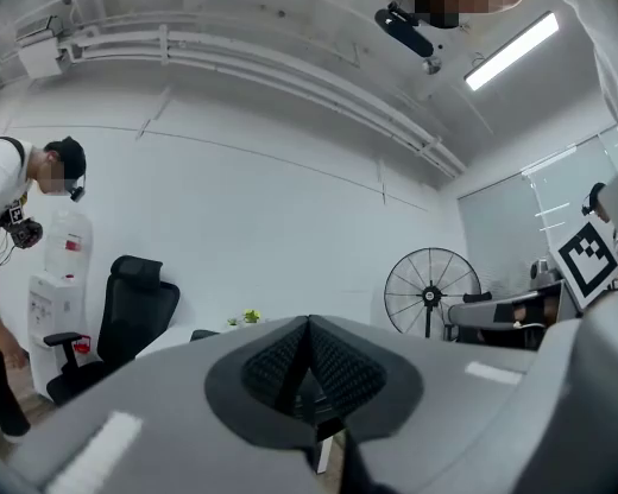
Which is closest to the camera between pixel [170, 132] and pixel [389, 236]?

Pixel [170, 132]

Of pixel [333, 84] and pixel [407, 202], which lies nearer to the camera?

Pixel [333, 84]

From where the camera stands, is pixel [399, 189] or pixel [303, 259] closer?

Pixel [303, 259]

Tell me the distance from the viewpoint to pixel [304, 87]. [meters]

1.2 meters

